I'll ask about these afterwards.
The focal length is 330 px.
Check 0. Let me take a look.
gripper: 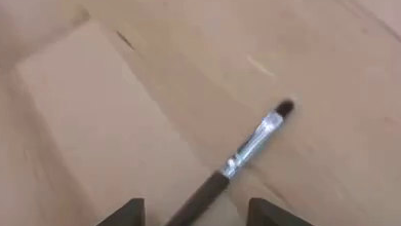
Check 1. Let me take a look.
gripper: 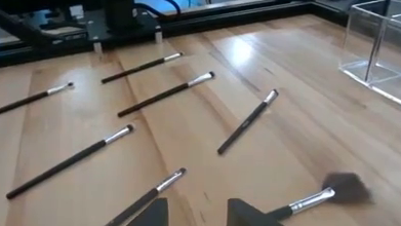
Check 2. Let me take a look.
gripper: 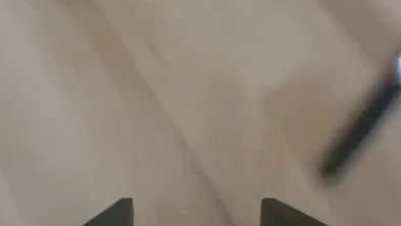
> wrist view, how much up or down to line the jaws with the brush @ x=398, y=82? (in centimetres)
up by 2.9
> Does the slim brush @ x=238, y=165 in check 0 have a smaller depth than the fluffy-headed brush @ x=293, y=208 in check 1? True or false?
true
